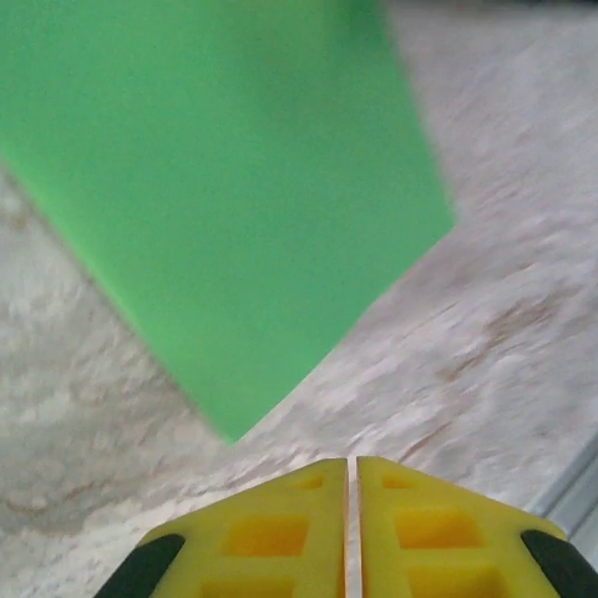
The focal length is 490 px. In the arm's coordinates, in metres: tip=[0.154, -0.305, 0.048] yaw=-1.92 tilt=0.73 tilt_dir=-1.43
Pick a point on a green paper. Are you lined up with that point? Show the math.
Green paper: pixel (227, 156)
Spot straight below the gripper: (255, 424)
Gap right in the image ≈ -0.007 m
Gap up in the image ≈ 0.065 m
Image right, in the arm's axes = (cos(yaw), sin(yaw)) = (cos(-1.92), sin(-1.92)) = (-0.342, -0.940)
Image up, in the arm's axes = (-sin(yaw), cos(yaw)) = (0.940, -0.342)
Move = gap right * image right + gap up * image up = -0.007 * (-0.342, -0.940) + 0.065 * (0.940, -0.342) = (0.063, -0.016) m
Target = tip + move = (0.154, -0.305) + (0.063, -0.016) = (0.217, -0.321) m
Distance to move = sqrt(0.063^2 + (-0.016)^2) = 0.065 m
Lined up (within 0.02 m)? 0.065 >= 0.02, so no
